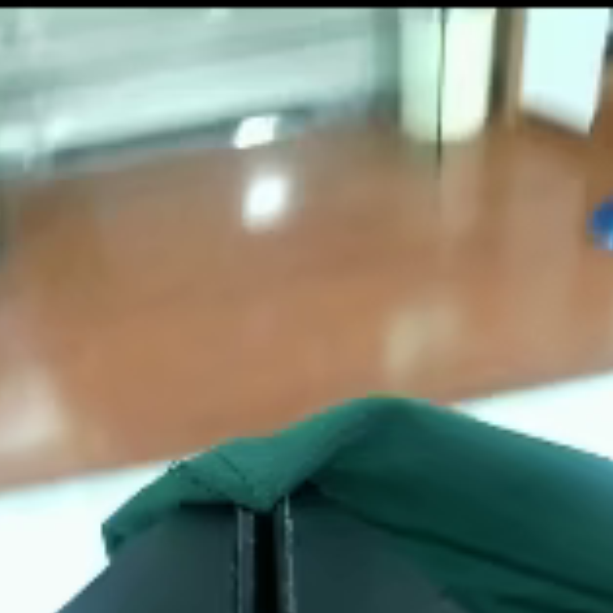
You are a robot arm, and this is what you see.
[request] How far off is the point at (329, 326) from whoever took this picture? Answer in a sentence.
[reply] It's roughly 1.12 metres from the lens.
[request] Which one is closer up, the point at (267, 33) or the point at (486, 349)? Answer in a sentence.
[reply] That's the point at (486, 349).
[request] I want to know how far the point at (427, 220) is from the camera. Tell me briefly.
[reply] Approximately 1.28 metres.
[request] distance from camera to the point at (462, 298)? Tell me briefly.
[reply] About 1.14 metres from the camera.
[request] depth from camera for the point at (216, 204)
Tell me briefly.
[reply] Around 1.36 metres.
